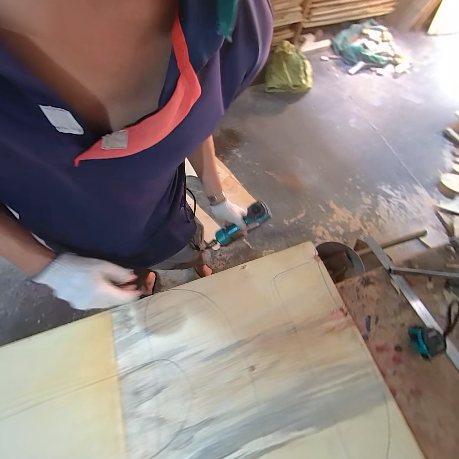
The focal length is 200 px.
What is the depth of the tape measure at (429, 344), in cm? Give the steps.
Edge pixels: (409, 342), (445, 342)
Physical size: about 8.5 cm
Apparent size = 445 - 409 = 36 px
Depth = focal length * physical size / apparent size = 200 * 8.5 / 36 = 47.2 cm
